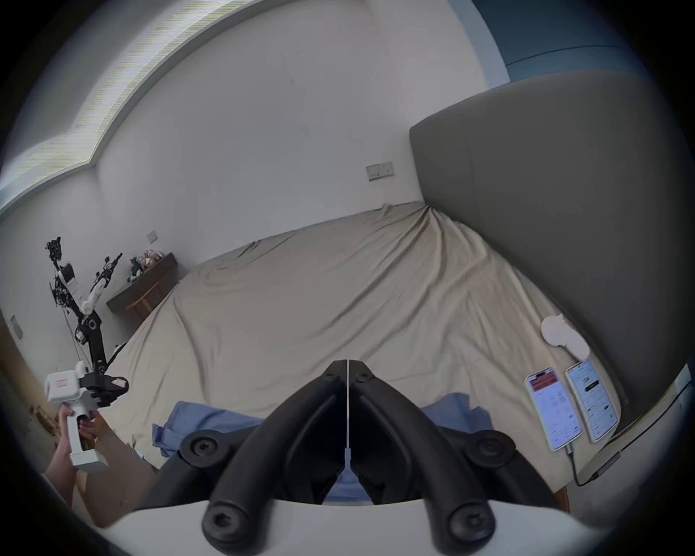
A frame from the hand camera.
<question>Give me the range from the camera to the spot at [499, 372]. [inches] Leave out the unit.</question>
<answer>10.8</answer>
<question>So how far is the spot at [251, 207] from the spot at [499, 372] (inches)? Leave out the unit.</question>
<answer>63.6</answer>
<question>Can you tell me which is farther away, the spot at [226, 252] or the spot at [307, 104]?</question>
<answer>spot at [226, 252]</answer>
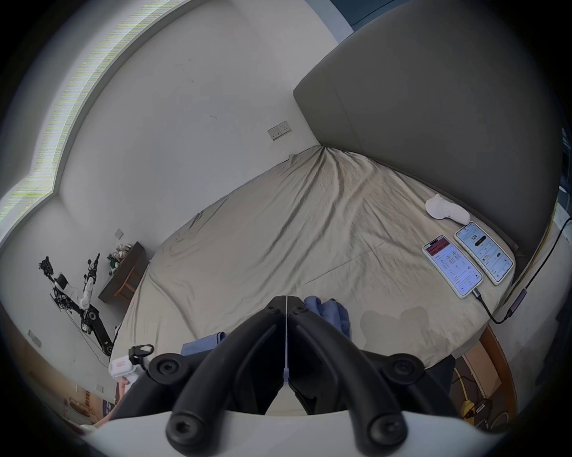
<question>Give me the range from the camera to the spot at [412, 181]. [inches] Leave out the unit.</question>
<answer>17.6</answer>
<question>So how far is the spot at [349, 297] from the spot at [265, 162] (inches)? Leave out the unit.</question>
<answer>52.2</answer>
<question>Can you tell me which is farther away, the spot at [351, 290] or the spot at [365, 159]?</question>
<answer>spot at [365, 159]</answer>
